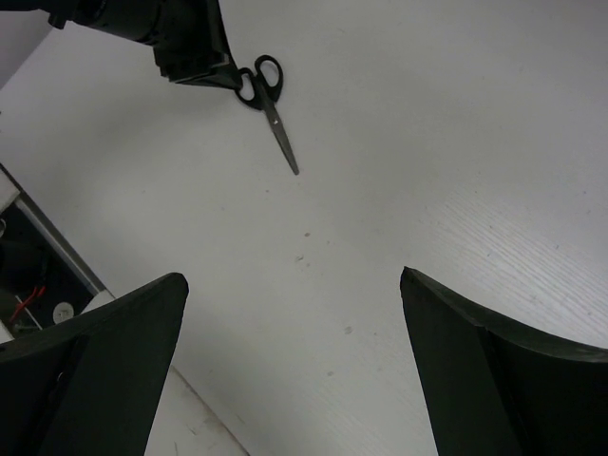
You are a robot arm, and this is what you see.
### Estimate the camera's range to the surface at (503, 199). Report lengths in cm. Leave out the unit.
36.5

### Work out whether the surface at (105, 162) or the surface at (157, 52) is the more distant one.
surface at (105, 162)

### Looking at this photo, what's the depth of the surface at (184, 185) in cm? Leave out the unit.
45.6

### I need to know which of the surface at (42, 256) and the surface at (482, 381) is farther from the camera.
surface at (42, 256)

### camera to the surface at (271, 288) distance pls
Report lengths in cm. Leave out the unit.
40.3

